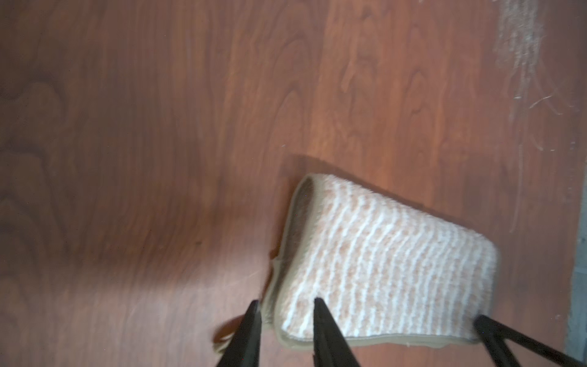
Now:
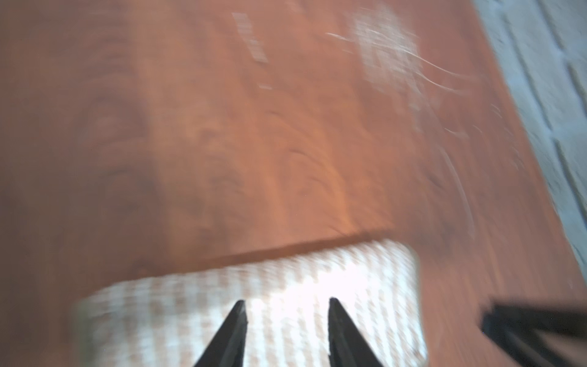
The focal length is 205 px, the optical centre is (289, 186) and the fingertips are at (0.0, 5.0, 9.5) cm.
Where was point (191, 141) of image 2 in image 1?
[356, 9]
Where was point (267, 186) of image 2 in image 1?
[393, 87]
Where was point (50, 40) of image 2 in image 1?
out of view
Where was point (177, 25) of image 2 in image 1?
out of view
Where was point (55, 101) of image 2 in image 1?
out of view
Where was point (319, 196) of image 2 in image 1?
[424, 122]
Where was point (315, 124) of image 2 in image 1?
[443, 60]
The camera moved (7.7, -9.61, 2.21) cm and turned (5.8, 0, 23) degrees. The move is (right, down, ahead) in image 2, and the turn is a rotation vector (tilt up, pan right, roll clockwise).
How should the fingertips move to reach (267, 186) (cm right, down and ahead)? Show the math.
Match in image 1: (393, 87)
Lens distortion: small
Without the rotation = (393, 87) rotated by (-5.8, 0, -23) degrees = (347, 81)
Shift in y = 81 - 186 = -105 px
Pixels from centre = 81 - 186 = -105 px
Depth = (focal length * move down - pixels from centre * move ahead) / shift = (205 * (-9.61) - (-105) * 2.21) / (-105) = (-1970.05 - (-232.05)) / (-105) = -1738 / (-105) = 16.6 cm
Right of the camera = (x - centre x) * depth / focal length = (267 - 289) * 16.6 / 205 = -1.8 cm
Down from the camera = (y - centre y) * depth / focal length = (186 - 186) * 16.6 / 205 = 0.0 cm
Offset = (right, down, depth) - fingertips = (-1.8, 0.0, 16.6) - (0.0, 5.0, 9.5) = (-1.8, -5.0, 7.1) cm
Between the fingers? no
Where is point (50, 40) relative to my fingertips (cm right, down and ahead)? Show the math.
Match in image 1: out of view, so can't triangulate
Depth by eye: about 14.1 cm
Right of the camera: about -16.4 cm
Down from the camera: about -9.4 cm
Offset = (right, down, depth) - fingertips = (-16.4, -9.4, 14.1) - (0.0, 5.0, 9.5) = (-16.4, -14.4, 4.6) cm
Between the fingers? no
